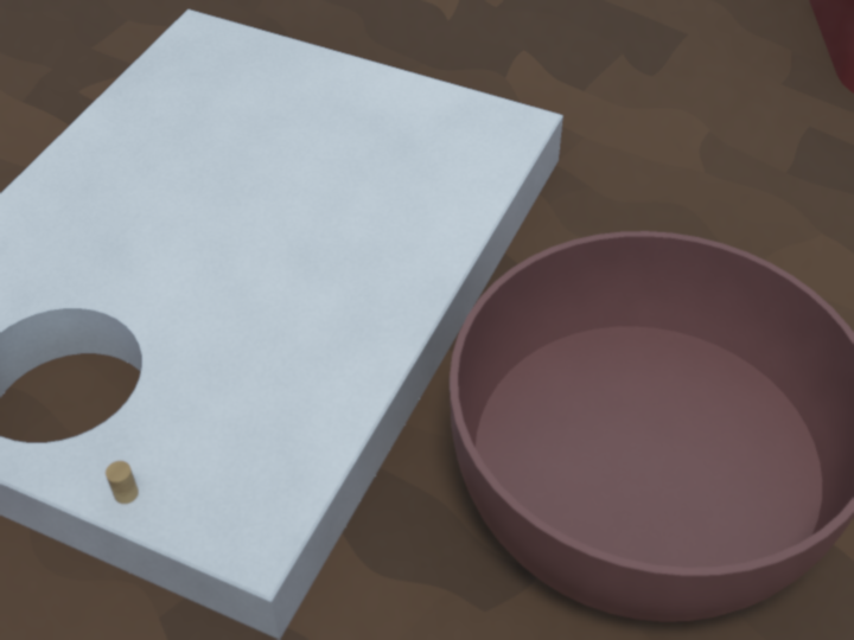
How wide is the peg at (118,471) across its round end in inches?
0.2 in.

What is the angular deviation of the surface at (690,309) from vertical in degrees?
16°.

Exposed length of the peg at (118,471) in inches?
0.3 in.

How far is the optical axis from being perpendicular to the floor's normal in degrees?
49°.

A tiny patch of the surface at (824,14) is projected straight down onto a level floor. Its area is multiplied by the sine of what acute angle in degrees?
0°.

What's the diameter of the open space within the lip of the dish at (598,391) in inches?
3.0 in.

